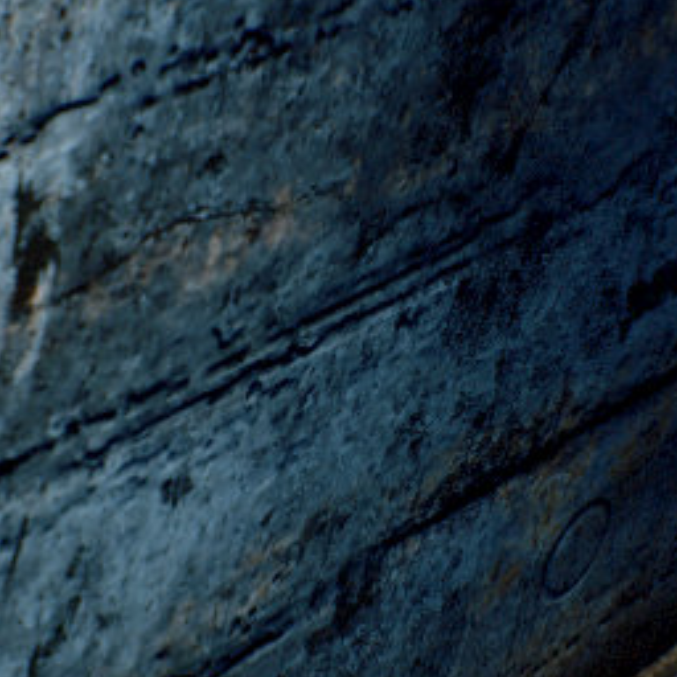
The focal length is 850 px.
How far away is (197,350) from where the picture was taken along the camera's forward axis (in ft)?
2.59

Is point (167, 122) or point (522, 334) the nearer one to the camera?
point (167, 122)

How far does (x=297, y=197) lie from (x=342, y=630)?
0.46 metres

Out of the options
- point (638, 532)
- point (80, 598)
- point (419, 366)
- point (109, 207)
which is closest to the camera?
point (109, 207)

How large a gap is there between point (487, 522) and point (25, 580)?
1.61ft

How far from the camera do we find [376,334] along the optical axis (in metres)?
0.86

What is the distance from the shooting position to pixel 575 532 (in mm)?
1012

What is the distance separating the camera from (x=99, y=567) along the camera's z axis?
79 cm

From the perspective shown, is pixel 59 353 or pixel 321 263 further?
pixel 321 263

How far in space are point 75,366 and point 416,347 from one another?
0.34m

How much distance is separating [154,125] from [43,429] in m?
0.28

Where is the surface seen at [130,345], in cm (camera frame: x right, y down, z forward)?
(-18, 1, 77)

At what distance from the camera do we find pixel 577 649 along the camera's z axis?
105cm

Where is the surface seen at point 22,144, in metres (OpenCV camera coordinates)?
(-0.25, -0.15, 0.70)

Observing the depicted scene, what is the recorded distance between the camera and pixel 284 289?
81 cm

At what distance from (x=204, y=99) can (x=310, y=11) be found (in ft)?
0.42

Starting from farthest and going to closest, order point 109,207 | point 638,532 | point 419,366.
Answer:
point 638,532 → point 419,366 → point 109,207

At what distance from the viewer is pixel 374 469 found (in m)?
0.89

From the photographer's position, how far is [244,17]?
0.76m

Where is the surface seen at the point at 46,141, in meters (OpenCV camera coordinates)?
(-0.24, -0.16, 0.71)

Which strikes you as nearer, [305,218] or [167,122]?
[167,122]

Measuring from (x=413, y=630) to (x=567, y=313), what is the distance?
399 mm

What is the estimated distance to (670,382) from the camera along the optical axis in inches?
40.6
